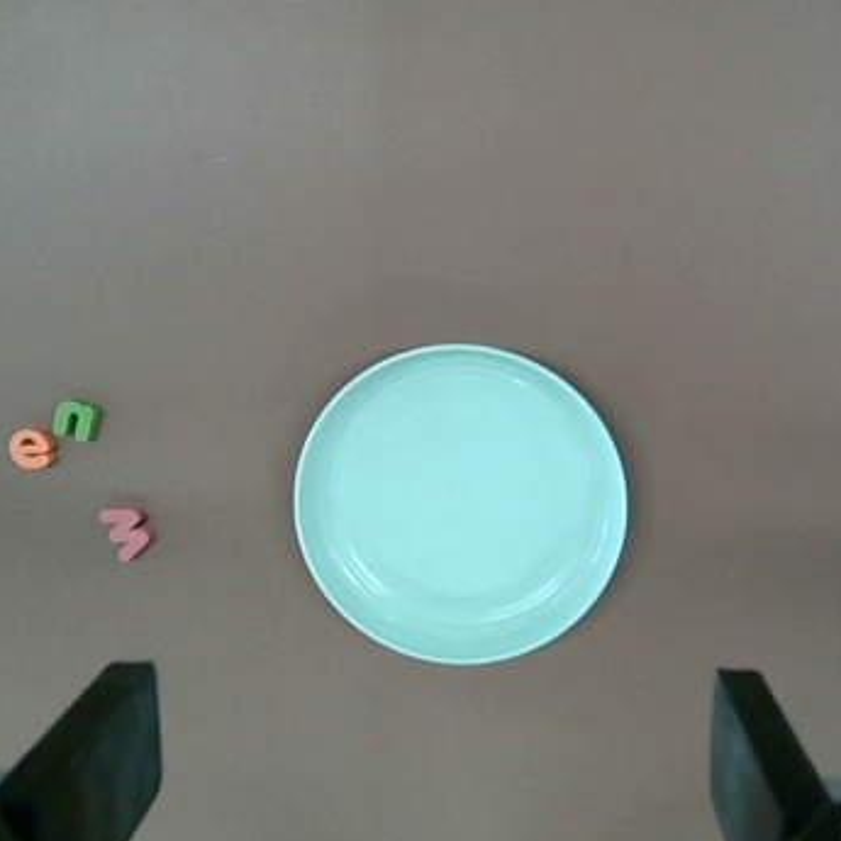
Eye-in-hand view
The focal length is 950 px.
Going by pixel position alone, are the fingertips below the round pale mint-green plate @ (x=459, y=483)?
Yes.

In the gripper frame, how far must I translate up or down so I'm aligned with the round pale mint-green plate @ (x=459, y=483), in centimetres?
7.1 cm down.

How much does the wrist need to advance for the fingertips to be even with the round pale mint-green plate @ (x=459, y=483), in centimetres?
Approximately 40.9 cm.

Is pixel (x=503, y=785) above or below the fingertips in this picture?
Below.

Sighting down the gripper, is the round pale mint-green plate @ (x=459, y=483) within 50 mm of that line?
No.

